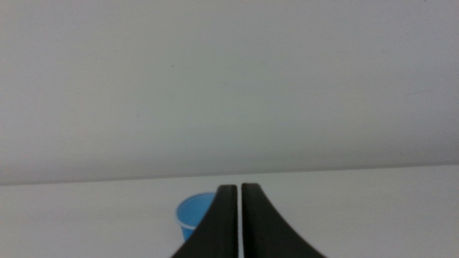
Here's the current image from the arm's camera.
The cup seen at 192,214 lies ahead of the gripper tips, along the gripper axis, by 9 inches.
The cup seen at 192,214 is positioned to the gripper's left.
